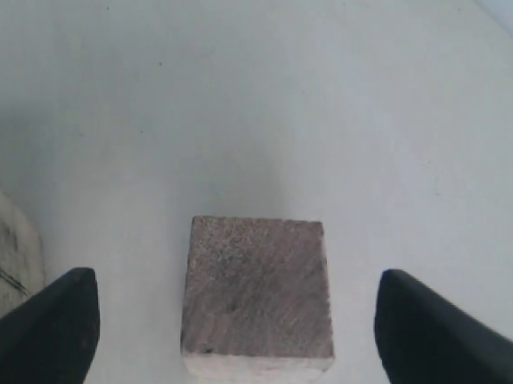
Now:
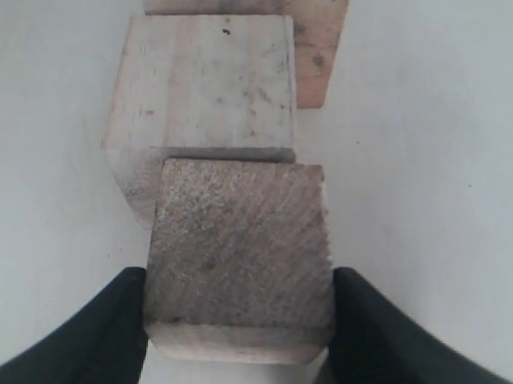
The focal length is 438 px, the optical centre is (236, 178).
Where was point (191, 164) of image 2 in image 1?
moved
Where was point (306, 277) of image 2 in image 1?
moved
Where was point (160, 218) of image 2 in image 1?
moved
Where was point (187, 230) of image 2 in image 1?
moved
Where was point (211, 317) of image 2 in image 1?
on the gripper
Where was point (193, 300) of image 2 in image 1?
moved
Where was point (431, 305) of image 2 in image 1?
out of view
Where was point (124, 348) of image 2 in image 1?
on the gripper
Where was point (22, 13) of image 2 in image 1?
out of view
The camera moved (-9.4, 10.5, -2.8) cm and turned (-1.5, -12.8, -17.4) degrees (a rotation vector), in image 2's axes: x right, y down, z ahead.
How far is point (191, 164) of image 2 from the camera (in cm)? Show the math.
In image 1: it moved, so can't triangulate
Estimated depth ≈ 12.3 cm
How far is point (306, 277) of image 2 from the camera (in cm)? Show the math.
In image 1: it moved, so can't triangulate
Estimated depth ≈ 10.6 cm
